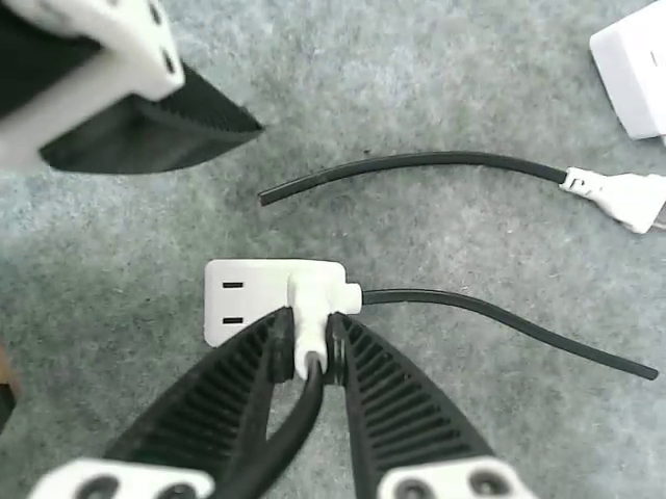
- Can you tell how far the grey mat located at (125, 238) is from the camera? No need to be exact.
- 7 in
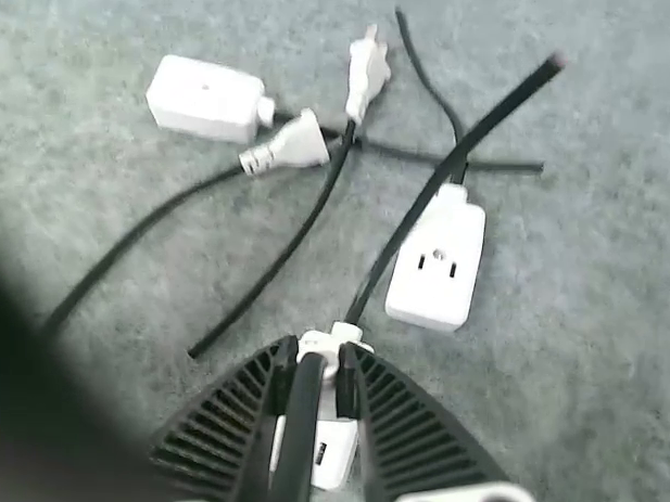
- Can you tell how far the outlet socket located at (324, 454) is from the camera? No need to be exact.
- 6 in
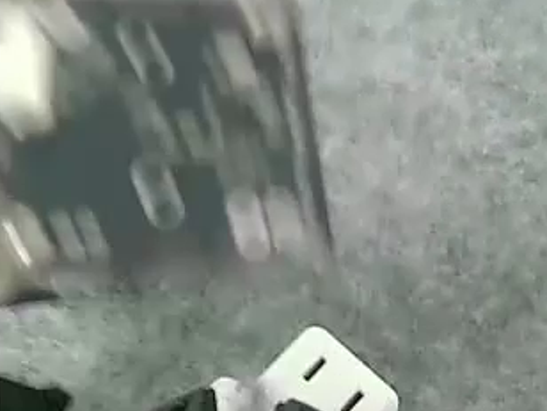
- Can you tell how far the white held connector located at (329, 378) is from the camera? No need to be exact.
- 7 in
